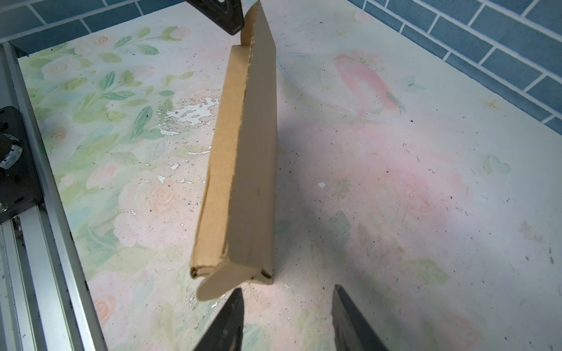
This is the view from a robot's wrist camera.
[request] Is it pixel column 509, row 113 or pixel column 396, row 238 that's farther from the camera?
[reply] pixel column 509, row 113
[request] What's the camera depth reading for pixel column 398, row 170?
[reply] 312 mm
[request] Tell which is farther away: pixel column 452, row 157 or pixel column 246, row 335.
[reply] pixel column 452, row 157
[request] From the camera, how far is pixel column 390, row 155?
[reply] 324 mm
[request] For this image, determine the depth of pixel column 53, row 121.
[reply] 332 mm
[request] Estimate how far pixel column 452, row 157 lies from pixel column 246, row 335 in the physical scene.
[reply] 390 mm
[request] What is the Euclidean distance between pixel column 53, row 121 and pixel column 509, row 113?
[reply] 813 mm
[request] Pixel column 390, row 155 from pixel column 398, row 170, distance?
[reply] 27 mm
